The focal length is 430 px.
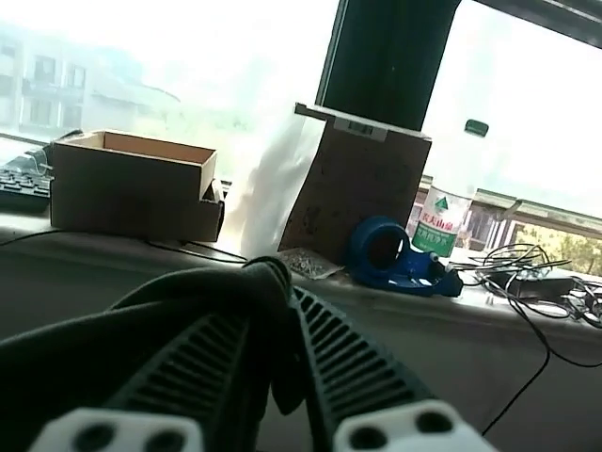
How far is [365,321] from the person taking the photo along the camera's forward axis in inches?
23.94

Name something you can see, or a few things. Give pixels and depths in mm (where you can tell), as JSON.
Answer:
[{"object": "shirt", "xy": [142, 330]}, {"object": "blue tape holder", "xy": [390, 255], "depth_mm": 636}, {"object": "cardboard box", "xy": [133, 184], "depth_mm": 552}]

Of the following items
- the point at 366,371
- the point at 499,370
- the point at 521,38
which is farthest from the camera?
the point at 521,38

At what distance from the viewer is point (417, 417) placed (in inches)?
3.01

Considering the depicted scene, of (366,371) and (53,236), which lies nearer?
(366,371)

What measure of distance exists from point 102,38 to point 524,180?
37.89 inches

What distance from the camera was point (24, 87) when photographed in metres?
0.862

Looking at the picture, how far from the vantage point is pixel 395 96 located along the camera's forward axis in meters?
0.759

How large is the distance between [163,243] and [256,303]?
49.1 centimetres

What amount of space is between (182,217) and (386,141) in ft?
0.982

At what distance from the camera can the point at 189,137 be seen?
36.24 inches

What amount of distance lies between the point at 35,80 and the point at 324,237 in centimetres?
69.1

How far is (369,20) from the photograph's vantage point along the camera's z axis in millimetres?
718

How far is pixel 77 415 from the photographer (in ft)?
0.243

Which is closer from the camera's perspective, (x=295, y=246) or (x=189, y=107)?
(x=295, y=246)

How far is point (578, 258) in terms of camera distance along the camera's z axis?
97.7 cm

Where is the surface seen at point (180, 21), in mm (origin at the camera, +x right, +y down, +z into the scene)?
(-234, -398, 862)

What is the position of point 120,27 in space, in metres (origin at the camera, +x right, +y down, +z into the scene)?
(-0.350, -0.382, 0.856)
